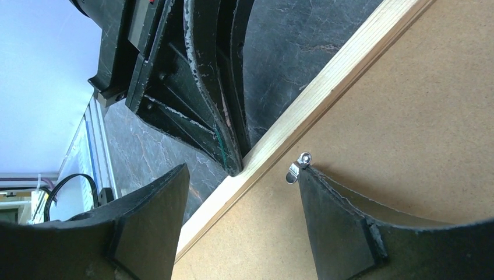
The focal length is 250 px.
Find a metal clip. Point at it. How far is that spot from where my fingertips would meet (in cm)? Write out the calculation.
Where the fingertips would meet: at (243, 169), depth ≈ 15.0 cm
Metal clip: at (306, 154), depth ≈ 15.5 cm
Forward = object depth - fingertip depth = 15.5 - 15.0 = 0.5 cm
Right of the fingertips ≈ 3.9 cm
Down from the fingertips ≈ -0.8 cm
Total distance = √(forward² + right² + down²) = √(0.5² + 3.9² + (-0.8)²) = 4.0 cm
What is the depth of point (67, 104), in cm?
49.1
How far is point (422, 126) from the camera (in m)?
0.119
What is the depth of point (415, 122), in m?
0.121
